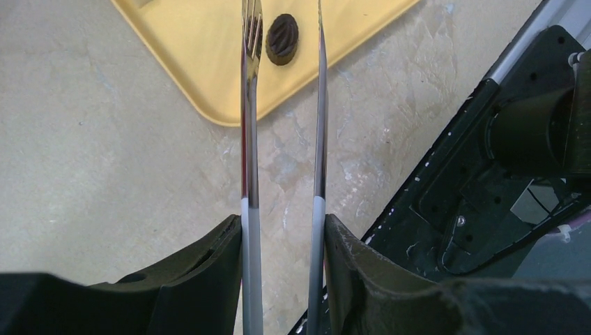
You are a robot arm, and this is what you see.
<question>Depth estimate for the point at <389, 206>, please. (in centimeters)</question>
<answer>25.1</answer>
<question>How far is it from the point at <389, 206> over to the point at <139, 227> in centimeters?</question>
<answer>19.9</answer>
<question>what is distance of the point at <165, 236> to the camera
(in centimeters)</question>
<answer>22.9</answer>
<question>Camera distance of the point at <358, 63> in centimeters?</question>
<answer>24.4</answer>
